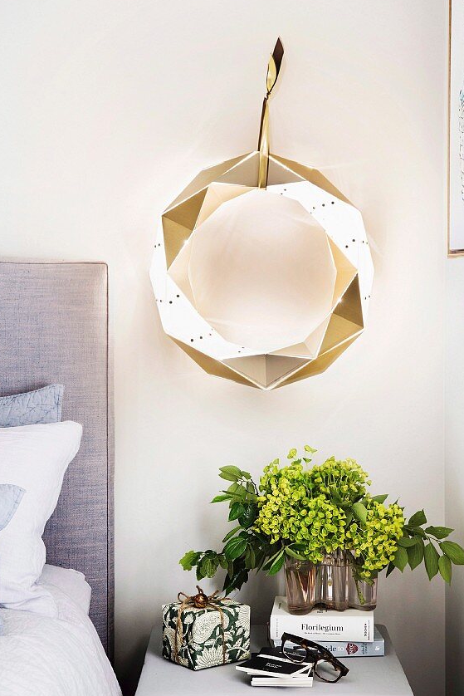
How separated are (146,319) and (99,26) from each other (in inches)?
32.0

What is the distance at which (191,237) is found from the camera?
2.07 meters

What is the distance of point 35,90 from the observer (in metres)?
2.18

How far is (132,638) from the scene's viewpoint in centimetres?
222

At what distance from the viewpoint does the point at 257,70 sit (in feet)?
7.10

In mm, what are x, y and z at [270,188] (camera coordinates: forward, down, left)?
(2062, -411, -99)

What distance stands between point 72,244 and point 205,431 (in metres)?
0.63

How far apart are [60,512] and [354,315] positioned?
0.92 metres

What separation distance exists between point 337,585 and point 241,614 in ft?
0.84

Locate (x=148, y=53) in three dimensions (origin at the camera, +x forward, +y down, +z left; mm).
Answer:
(2171, -805, 227)

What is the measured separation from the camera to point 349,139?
7.13 feet

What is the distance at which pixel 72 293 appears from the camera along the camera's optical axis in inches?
82.6

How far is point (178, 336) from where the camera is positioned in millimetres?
2068

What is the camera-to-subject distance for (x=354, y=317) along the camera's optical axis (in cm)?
206

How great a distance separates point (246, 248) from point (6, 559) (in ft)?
3.24

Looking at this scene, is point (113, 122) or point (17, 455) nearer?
point (17, 455)

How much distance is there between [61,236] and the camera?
7.19ft

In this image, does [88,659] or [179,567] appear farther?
[179,567]

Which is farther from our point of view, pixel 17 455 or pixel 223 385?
pixel 223 385

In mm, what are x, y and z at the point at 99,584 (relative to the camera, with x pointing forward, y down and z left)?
(2095, 619, 348)

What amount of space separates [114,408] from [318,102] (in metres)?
1.00
